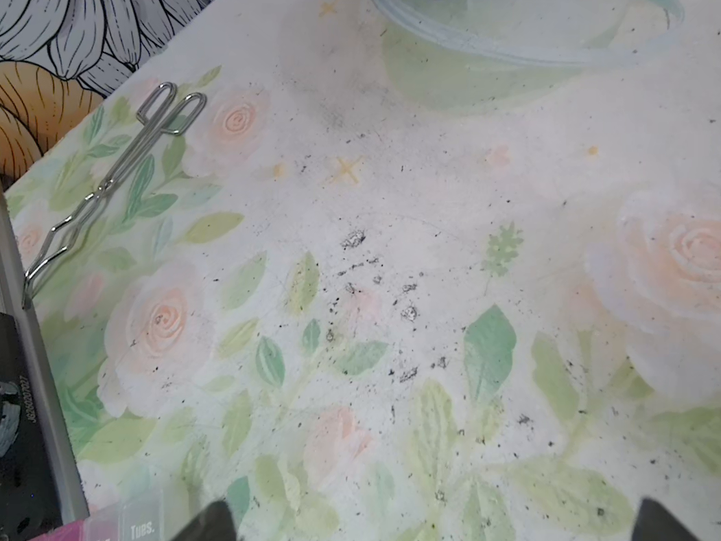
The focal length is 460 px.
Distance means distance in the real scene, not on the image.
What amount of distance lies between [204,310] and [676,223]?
0.322 m

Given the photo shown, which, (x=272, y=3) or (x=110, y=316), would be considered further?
(x=272, y=3)

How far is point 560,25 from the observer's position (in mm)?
320

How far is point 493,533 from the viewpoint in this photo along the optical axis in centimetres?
22.4

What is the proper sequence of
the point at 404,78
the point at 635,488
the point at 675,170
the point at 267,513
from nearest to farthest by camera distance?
the point at 635,488, the point at 675,170, the point at 267,513, the point at 404,78

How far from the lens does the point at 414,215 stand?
31.4 cm

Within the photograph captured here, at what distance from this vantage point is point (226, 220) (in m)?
0.393

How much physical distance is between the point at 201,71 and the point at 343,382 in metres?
0.353

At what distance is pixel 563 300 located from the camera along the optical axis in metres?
0.248

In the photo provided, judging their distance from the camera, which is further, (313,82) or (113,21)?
(113,21)

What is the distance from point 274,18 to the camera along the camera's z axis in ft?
1.559

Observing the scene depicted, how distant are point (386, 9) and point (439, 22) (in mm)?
60

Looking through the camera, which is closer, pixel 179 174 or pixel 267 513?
pixel 267 513

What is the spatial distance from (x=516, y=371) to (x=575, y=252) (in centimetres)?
7.4

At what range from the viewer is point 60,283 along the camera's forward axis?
45.2 centimetres

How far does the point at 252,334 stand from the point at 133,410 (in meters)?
0.101

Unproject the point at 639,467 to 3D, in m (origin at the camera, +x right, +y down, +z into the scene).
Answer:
(0.134, 0.088, 0.204)

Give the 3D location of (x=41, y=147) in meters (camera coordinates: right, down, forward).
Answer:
(-0.360, -0.135, 0.598)

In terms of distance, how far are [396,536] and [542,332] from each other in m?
0.128

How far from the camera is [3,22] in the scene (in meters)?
0.515

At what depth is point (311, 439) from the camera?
288 mm

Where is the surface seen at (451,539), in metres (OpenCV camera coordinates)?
(0.048, 0.127, 0.232)

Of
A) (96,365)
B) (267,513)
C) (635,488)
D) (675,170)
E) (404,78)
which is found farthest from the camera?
(96,365)
